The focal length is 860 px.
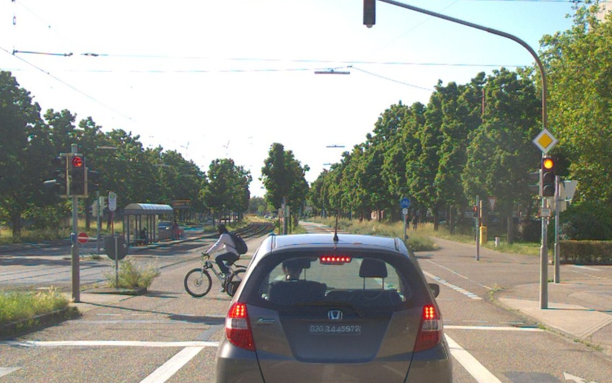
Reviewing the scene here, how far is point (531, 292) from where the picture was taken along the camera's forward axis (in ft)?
76.1

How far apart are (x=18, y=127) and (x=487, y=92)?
36085mm

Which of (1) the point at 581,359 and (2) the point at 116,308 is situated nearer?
(1) the point at 581,359

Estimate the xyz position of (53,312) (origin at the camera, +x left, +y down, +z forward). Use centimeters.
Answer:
(439, 202, 1528)

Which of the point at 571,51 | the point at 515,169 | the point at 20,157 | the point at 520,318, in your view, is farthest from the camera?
the point at 20,157

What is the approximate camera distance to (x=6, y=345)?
39.6 feet

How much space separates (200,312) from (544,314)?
22.8ft

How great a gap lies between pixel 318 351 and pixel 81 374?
4.80 metres

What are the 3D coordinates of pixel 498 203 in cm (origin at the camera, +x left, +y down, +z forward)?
(-1204, 72, 5354)

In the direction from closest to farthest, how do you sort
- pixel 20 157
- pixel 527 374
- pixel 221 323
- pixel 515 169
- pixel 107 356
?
pixel 527 374
pixel 107 356
pixel 221 323
pixel 515 169
pixel 20 157

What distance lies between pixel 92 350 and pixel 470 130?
186ft

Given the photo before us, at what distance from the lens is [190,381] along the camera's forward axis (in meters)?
9.06

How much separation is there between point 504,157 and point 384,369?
4714 centimetres

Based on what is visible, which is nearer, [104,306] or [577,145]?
[104,306]

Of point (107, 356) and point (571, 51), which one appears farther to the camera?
point (571, 51)

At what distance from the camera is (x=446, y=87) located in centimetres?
7863

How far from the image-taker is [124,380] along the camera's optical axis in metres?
9.13

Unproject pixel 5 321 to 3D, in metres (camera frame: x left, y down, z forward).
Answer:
(4.52, 1.87, 13.25)

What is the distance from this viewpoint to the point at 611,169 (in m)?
60.3

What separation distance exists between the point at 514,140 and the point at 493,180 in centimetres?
383

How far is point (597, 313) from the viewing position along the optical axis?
55.9 feet

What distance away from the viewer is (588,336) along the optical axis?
13.5m

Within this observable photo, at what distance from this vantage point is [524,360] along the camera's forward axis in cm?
1072
